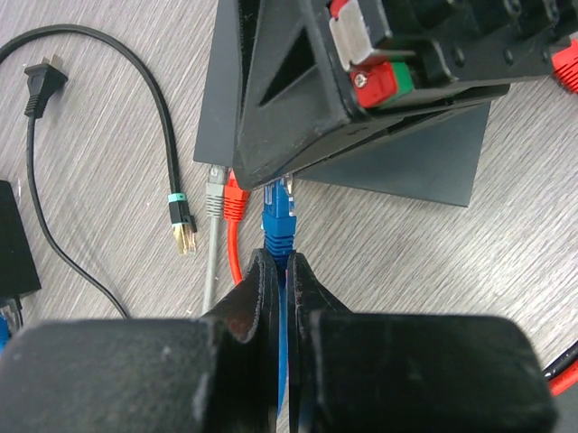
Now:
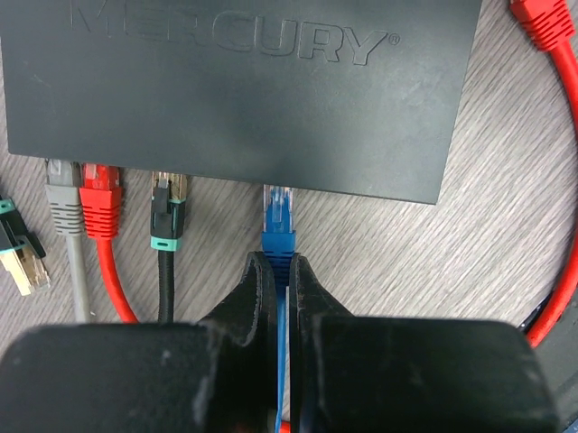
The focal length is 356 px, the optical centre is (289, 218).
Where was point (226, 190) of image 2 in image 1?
[318, 195]
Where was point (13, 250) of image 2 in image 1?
[180, 224]
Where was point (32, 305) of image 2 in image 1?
[181, 267]
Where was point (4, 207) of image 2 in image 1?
[181, 197]
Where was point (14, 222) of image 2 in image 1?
[184, 207]
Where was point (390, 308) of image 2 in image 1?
[442, 304]
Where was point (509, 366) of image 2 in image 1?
on the gripper
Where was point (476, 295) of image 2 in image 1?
[526, 302]
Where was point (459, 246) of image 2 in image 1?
[506, 253]
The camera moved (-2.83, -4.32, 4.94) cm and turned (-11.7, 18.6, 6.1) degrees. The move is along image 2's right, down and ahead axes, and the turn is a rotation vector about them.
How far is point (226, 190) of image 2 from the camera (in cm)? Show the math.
In image 1: (318, 195)
Lens distortion: small
With the camera's turn undone = (318, 195) rotated by (11.7, -18.6, -6.1) degrees = (192, 121)
Shift in y = 121 - 190 = -69 px
Pixels from centre = 121 - 218 = -97 px
Depth = (focal length * move down - pixels from centre * move ahead) / shift = (356 * (-4.32) - (-97) * 4.94) / (-69) = (-1537.92 - (-479.18)) / (-69) = -1058.74 / (-69) = 15.3 cm
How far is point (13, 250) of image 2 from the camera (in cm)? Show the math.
In image 1: (180, 224)
Lens distortion: small
With the camera's turn undone = (180, 224) rotated by (11.7, -18.6, -6.1) degrees = (28, 165)
Shift in y = 165 - 250 = -85 px
Pixels from centre = 165 - 218 = -53 px
Depth = (focal length * move down - pixels from centre * move ahead) / shift = (356 * (-4.32) - (-53) * 4.94) / (-85) = (-1537.92 - (-261.82)) / (-85) = -1276.1 / (-85) = 15.0 cm
